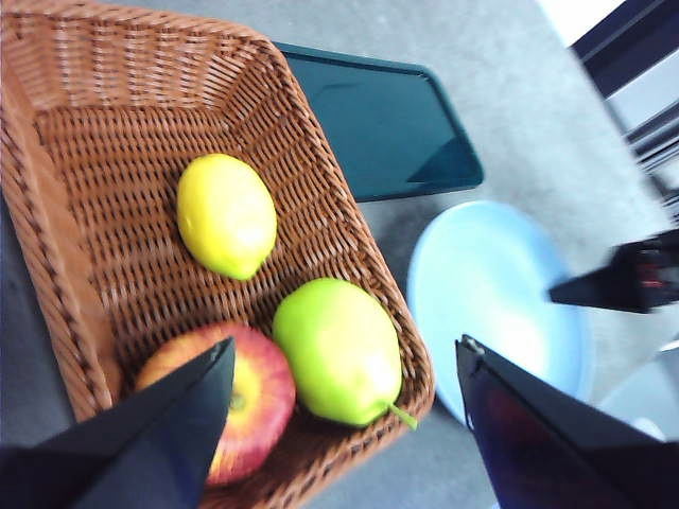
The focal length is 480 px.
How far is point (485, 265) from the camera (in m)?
0.495
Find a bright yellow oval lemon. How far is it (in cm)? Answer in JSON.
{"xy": [225, 215], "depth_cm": 27.3}
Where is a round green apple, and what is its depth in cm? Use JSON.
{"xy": [340, 351], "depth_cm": 25.5}
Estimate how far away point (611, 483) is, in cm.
6.1
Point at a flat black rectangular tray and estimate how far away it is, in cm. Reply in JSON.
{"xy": [387, 127], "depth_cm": 49.8}
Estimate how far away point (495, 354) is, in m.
0.105
